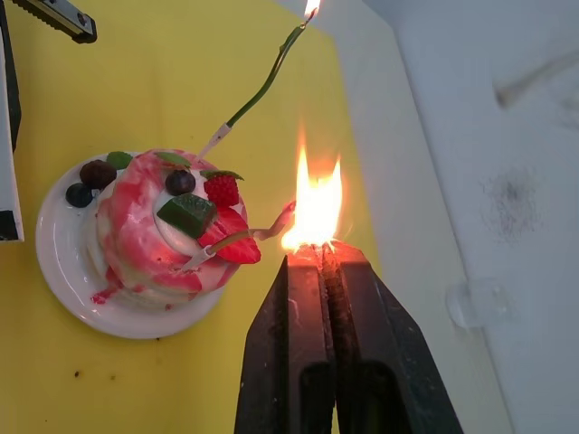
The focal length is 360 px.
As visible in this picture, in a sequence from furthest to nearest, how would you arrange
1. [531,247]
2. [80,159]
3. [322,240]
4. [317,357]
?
[531,247], [80,159], [322,240], [317,357]

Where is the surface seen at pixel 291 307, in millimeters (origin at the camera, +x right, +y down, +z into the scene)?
(0, 18, 69)

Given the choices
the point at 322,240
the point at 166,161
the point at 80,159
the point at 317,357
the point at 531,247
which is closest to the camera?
the point at 317,357

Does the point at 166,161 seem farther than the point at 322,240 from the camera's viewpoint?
Yes

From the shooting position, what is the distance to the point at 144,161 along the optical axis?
19.6 cm

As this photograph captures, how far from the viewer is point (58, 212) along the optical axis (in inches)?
8.22

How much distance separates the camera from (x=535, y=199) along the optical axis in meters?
0.621

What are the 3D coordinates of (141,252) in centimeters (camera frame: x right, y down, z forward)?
(-7.6, 2.0, 17.8)

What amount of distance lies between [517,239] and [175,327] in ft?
2.048

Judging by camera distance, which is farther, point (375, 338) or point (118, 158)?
point (118, 158)

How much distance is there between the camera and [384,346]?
62mm

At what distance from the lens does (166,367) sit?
23.6cm

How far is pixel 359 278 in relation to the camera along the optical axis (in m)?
0.077

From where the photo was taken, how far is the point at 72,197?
21.2 cm

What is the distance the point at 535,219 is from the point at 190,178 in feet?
2.099

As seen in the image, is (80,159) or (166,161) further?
(80,159)

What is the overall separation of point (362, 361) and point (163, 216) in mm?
145

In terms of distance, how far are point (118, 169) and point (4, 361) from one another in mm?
124

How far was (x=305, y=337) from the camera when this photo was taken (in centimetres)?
6.3

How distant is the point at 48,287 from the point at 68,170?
0.071 metres

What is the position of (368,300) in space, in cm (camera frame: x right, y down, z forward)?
(1.5, 1.7, 7.1)

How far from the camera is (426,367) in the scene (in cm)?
6.2
